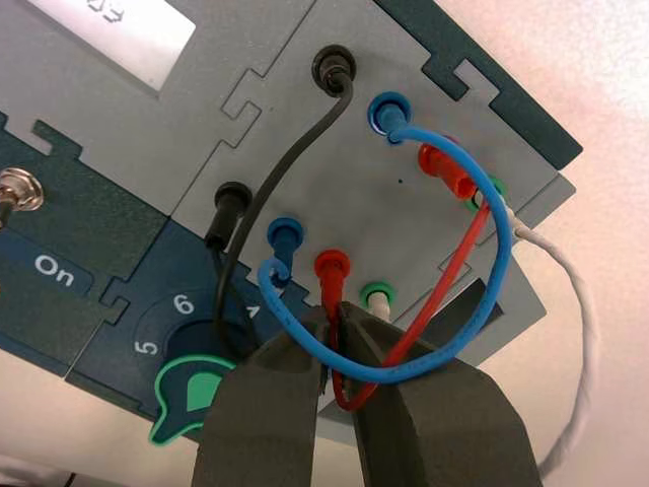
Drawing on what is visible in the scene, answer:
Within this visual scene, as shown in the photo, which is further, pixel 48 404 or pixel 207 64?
pixel 48 404

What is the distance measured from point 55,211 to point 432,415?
15.0 centimetres

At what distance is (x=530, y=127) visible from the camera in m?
0.14

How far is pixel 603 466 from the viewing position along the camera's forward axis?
386 millimetres

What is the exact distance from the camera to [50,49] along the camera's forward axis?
0.13 metres

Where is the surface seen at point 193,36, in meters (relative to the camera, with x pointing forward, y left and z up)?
(0.128, 0.040, 0.063)

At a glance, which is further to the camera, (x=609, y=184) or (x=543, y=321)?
(x=543, y=321)

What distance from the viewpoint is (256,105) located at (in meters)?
0.14

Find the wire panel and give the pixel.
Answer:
(387, 203)

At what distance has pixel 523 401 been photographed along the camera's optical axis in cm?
34.0

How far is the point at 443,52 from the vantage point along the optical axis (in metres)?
0.13

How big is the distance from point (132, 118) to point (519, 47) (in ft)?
0.59

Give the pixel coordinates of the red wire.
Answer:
[441, 289]

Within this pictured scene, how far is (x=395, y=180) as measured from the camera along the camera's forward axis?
15.2 centimetres

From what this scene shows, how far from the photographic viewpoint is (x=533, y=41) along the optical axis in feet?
0.68

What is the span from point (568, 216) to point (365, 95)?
17.8 cm

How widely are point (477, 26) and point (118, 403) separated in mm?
250

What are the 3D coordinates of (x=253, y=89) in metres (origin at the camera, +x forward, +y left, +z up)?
(0.136, 0.023, 0.049)

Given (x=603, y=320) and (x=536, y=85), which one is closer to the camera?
(x=536, y=85)
